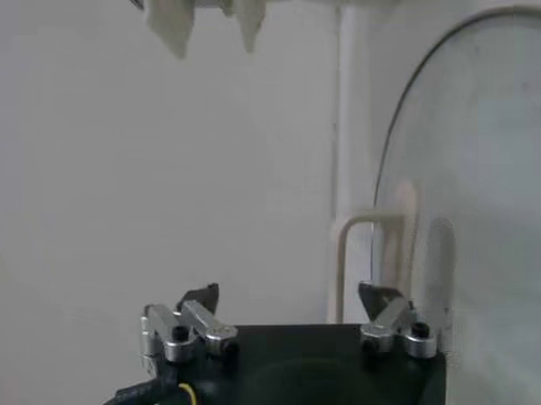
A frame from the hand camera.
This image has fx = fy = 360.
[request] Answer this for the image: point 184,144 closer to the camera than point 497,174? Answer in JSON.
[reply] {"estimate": false}
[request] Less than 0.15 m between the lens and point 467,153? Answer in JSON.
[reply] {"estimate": false}
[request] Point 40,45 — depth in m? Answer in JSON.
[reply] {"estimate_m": 0.582}
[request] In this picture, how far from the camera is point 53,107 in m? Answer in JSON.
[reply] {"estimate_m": 0.588}
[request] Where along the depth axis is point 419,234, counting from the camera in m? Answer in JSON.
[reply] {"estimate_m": 0.260}
